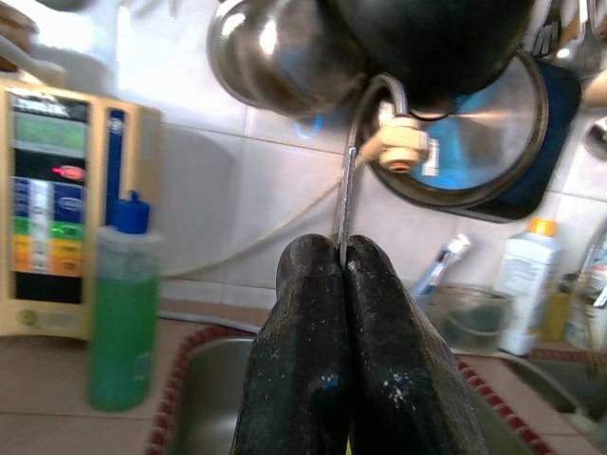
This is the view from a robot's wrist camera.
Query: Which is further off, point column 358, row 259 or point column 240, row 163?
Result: point column 240, row 163
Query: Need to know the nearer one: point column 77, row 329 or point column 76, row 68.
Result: point column 77, row 329
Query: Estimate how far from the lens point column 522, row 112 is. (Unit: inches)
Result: 20.8
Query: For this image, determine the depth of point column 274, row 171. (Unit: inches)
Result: 23.4
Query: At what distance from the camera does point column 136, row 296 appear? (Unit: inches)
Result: 13.5
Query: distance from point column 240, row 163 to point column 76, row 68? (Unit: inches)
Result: 10.0
